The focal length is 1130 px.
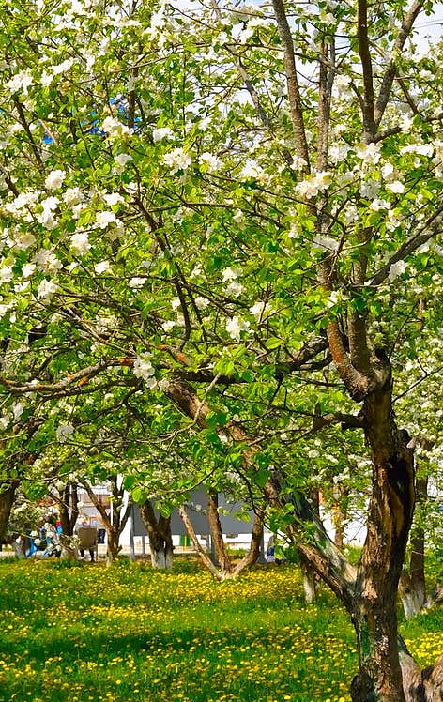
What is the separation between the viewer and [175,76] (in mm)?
8333

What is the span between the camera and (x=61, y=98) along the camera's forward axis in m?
8.06

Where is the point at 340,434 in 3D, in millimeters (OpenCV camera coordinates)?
(1313, 932, 12600)

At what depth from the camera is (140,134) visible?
7.76 meters

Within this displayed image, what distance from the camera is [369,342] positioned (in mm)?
8233

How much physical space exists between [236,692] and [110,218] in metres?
12.1

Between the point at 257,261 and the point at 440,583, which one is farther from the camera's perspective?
the point at 440,583

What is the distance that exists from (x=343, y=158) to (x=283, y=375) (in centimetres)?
233

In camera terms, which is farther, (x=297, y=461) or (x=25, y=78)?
(x=297, y=461)

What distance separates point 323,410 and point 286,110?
2.44 meters

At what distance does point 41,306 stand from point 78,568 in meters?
28.6

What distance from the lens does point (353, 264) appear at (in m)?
6.63

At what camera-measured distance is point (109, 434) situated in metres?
11.3

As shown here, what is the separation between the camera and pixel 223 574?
31419mm

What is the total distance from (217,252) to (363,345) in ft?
3.82

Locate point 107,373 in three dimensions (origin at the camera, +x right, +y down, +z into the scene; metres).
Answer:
(-1.02, 0.20, 9.99)

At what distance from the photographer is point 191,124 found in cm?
835

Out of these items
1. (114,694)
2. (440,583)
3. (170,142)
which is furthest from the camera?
(440,583)

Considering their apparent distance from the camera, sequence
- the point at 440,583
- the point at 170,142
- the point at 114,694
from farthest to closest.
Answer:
the point at 440,583, the point at 114,694, the point at 170,142

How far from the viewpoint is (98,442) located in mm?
10416

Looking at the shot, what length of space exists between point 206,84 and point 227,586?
22.0 metres

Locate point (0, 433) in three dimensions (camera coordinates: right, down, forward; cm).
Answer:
(-177, 66, 894)
